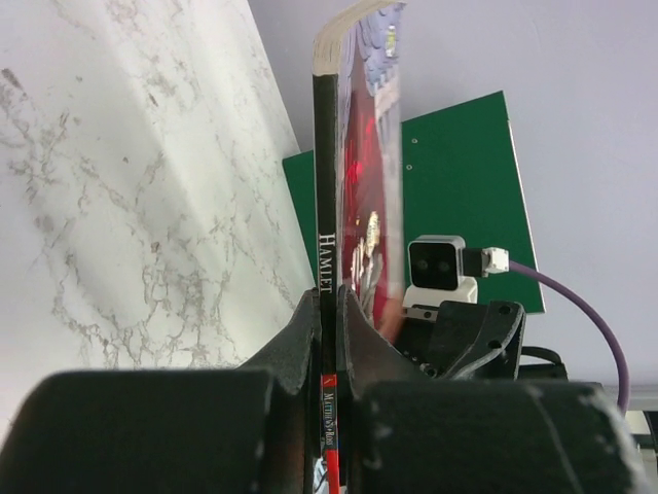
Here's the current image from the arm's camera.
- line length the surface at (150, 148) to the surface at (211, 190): 8.4 cm.
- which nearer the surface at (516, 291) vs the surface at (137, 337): The surface at (137, 337).
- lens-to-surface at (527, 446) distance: 3.0 cm.
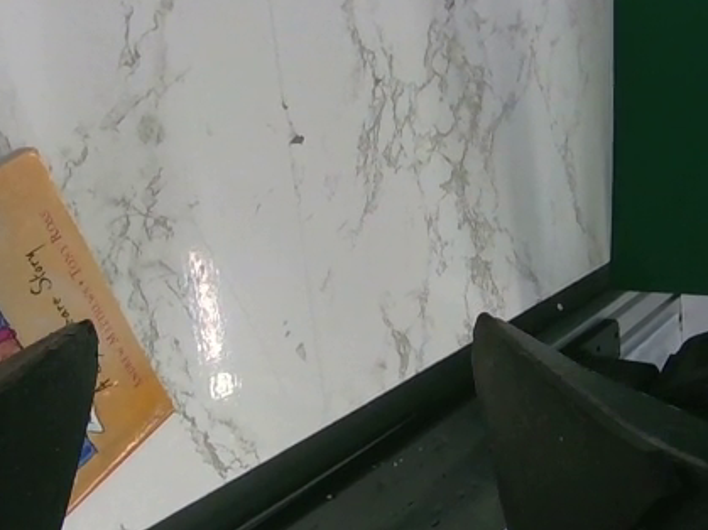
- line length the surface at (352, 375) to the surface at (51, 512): 26.8 cm.
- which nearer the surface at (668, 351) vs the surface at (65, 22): The surface at (65, 22).
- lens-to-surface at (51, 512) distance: 11.6 cm.
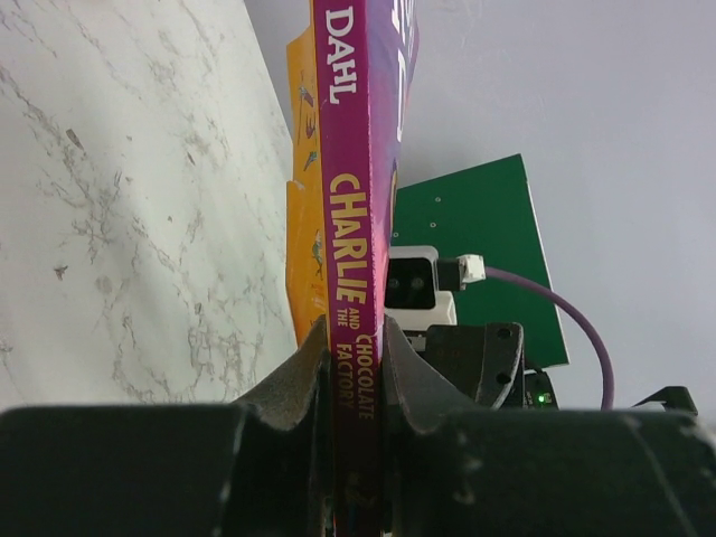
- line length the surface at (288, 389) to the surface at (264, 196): 50.1 cm.
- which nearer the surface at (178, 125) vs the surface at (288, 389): The surface at (288, 389).
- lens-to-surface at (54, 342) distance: 26.2 cm.
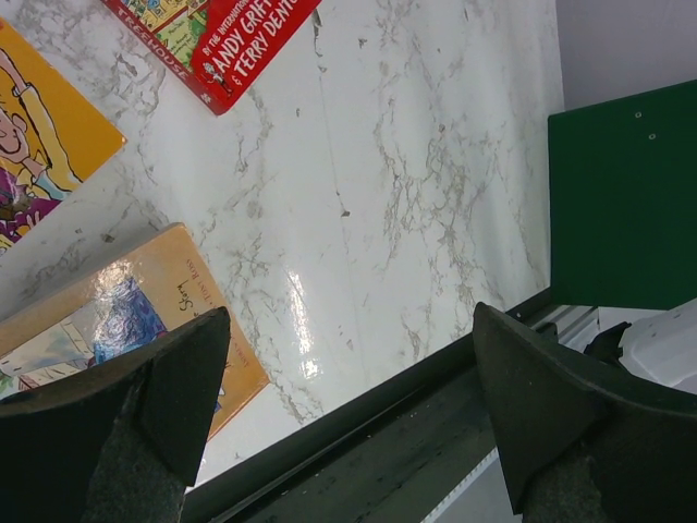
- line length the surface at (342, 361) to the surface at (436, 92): 29.2 cm.
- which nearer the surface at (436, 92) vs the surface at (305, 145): The surface at (305, 145).
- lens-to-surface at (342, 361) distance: 35.4 cm.
